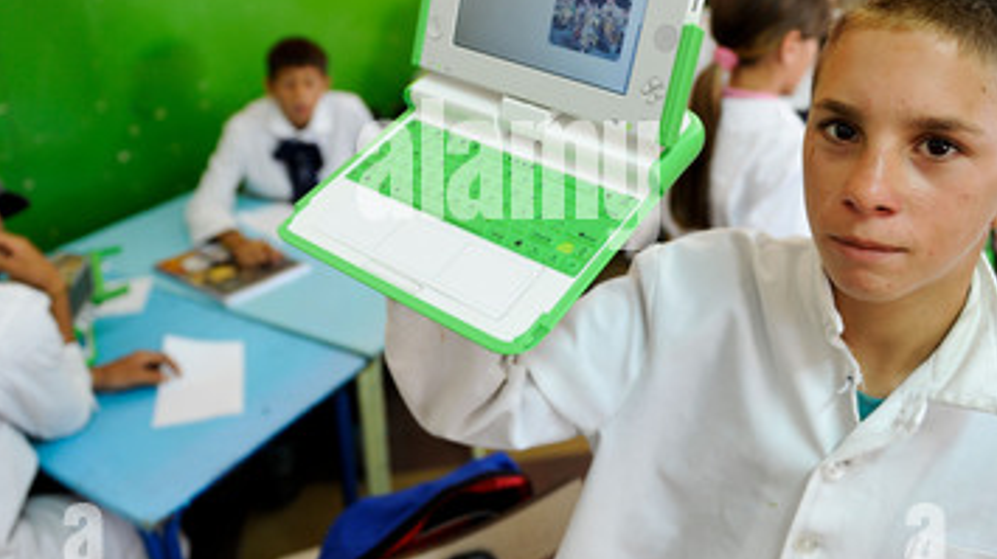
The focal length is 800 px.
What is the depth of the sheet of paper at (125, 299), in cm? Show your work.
Edges: (95, 307), (149, 298)
True size ≈ 12.3 cm
Size in the image = √((149 - 95)² + (307 - 298)²) = 55 px
Distance = focal length · true size / size in the image = 800 · 12.3 / 55 = 178.9 cm
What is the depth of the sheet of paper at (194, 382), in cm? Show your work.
Edges: (156, 391), (245, 390)
True size ≈ 17.2 cm
Size in the image = √((245 - 156)² + (391 - 390)²) = 89 px
Distance = focal length · true size / size in the image = 800 · 17.2 / 89 = 154.6 cm
